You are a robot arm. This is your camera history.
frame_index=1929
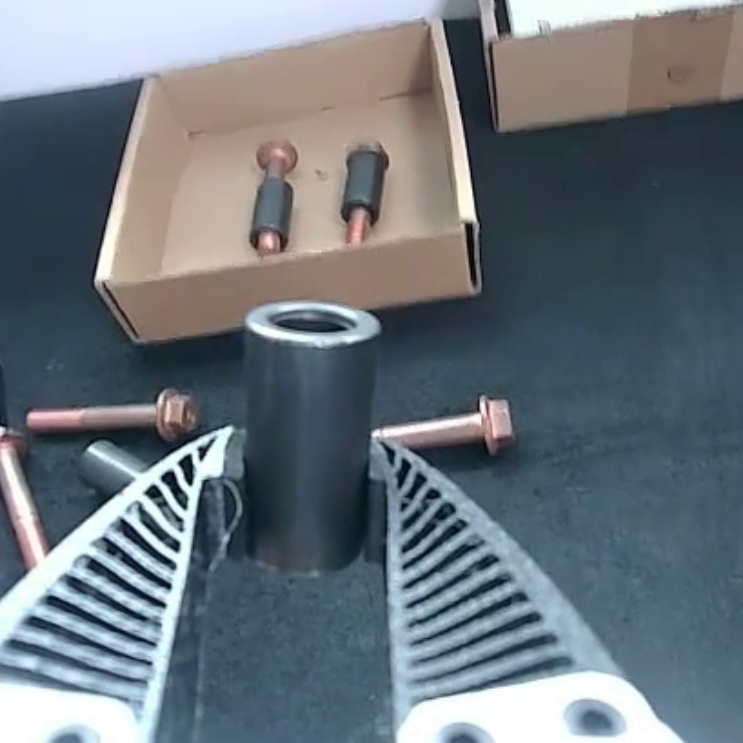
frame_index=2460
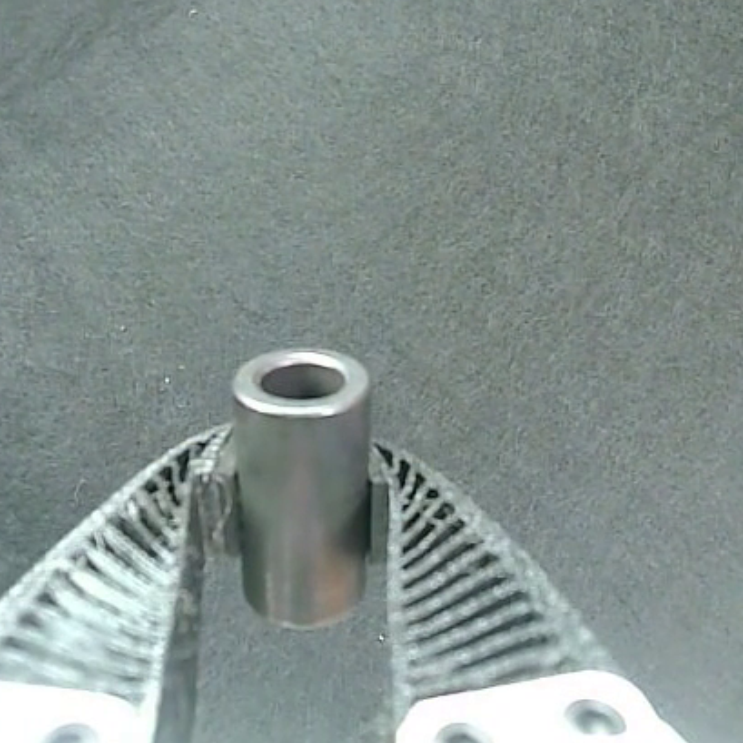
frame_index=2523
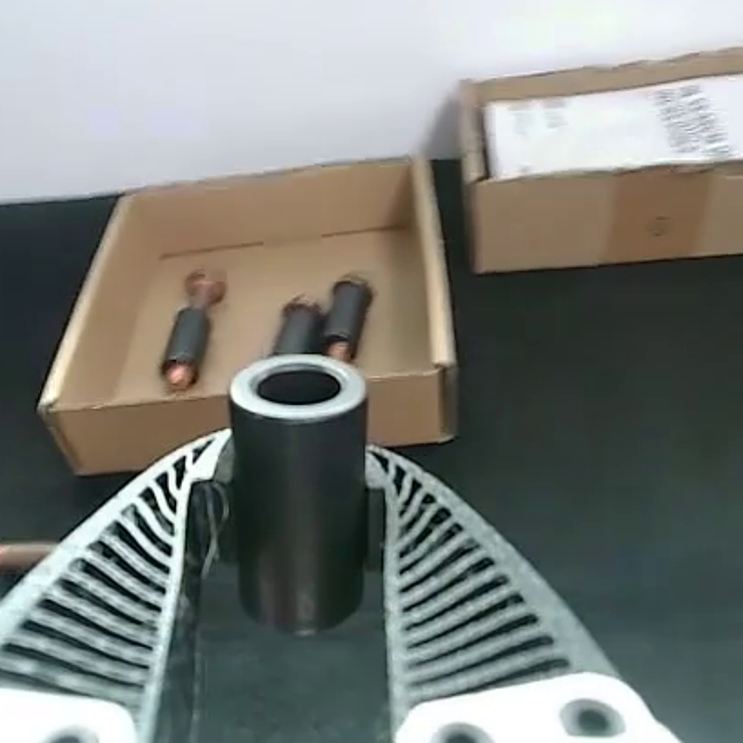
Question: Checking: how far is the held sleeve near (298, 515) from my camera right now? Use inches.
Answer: Maybe 4.5in.

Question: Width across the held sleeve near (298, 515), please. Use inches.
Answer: Maybe 0.8in.

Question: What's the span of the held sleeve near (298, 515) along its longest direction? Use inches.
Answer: It measures roughly 1.6in.

